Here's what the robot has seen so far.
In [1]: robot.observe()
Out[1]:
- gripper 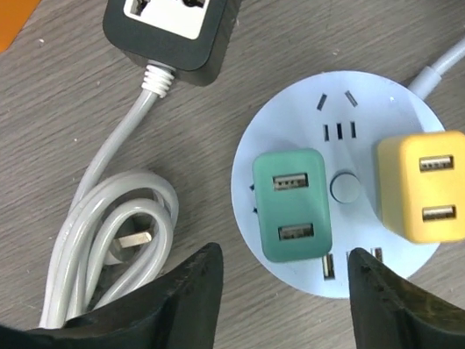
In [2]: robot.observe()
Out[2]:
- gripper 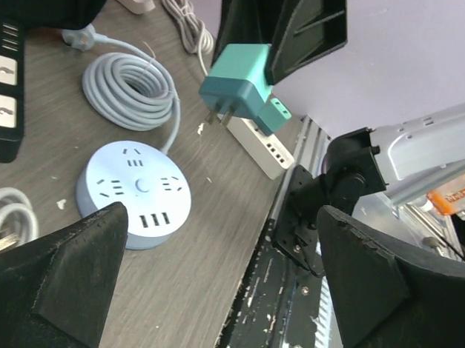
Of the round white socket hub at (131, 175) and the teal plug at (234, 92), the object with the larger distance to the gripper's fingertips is the round white socket hub.
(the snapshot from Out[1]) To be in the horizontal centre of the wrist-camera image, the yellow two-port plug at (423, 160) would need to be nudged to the left.
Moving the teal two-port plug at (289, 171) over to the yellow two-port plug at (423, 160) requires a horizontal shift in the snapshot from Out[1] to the right.
